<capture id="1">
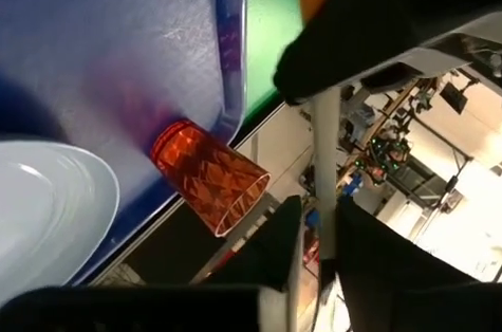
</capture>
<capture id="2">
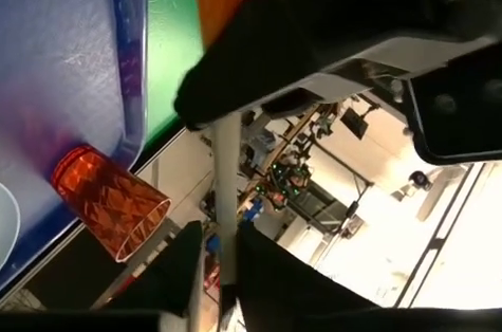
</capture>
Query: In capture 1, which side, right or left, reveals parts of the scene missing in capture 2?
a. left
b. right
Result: a
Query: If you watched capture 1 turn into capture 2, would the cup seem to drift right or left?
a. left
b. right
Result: a
